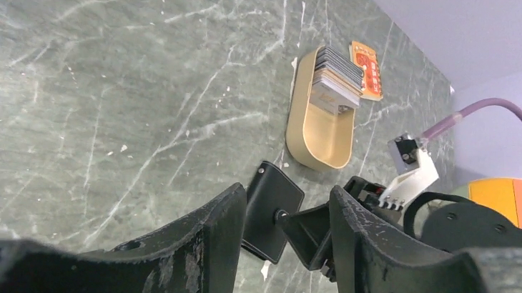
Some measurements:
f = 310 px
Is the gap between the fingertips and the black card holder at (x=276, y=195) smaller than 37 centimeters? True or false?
true
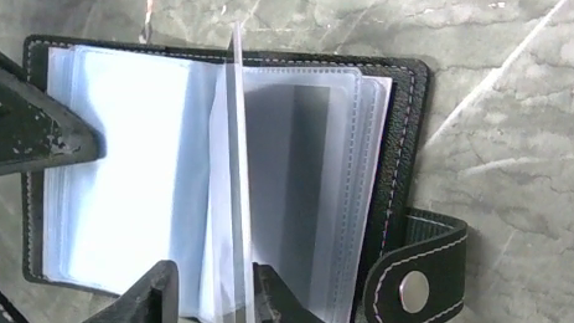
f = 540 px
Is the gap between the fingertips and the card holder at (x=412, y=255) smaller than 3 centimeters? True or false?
false
